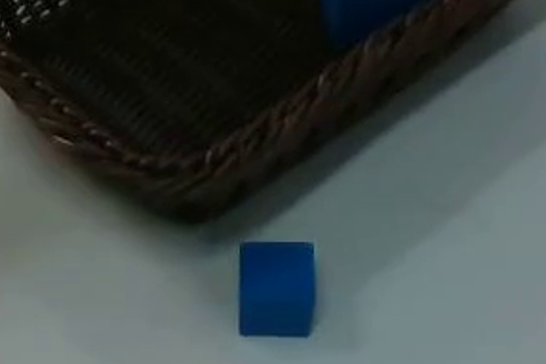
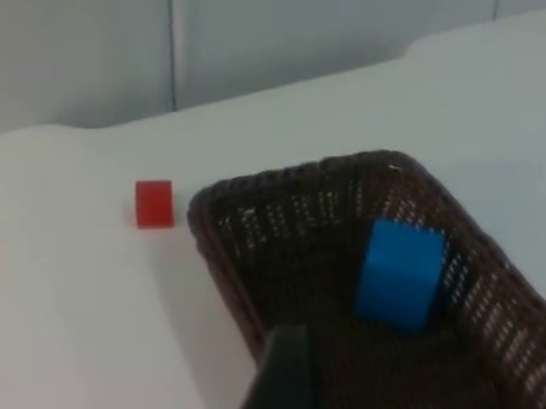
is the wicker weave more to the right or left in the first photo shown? left
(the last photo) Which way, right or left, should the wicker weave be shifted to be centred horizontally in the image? left
